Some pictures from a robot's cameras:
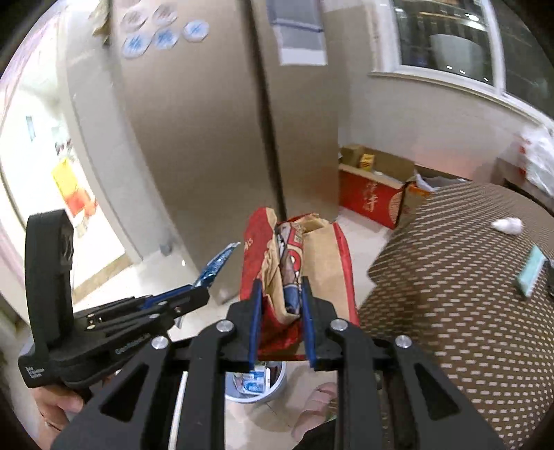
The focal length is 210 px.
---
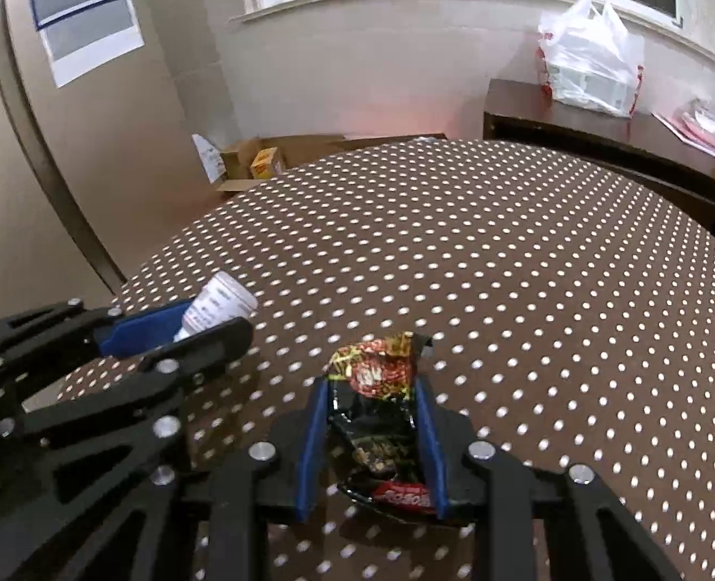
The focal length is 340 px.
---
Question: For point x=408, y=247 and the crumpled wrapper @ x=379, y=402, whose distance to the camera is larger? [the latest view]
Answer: point x=408, y=247

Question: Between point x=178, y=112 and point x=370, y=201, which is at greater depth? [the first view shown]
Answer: point x=370, y=201

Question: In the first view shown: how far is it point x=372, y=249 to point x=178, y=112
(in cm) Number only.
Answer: 110.0

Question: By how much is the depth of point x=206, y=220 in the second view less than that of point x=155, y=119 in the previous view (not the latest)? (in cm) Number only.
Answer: 18.7

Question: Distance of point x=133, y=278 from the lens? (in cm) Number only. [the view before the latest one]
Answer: 114.7

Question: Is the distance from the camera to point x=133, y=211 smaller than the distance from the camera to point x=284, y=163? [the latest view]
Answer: Yep

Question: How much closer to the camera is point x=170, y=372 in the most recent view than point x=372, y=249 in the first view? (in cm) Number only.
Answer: 100.6

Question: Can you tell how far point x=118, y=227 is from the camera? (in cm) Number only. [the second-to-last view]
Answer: 106.0

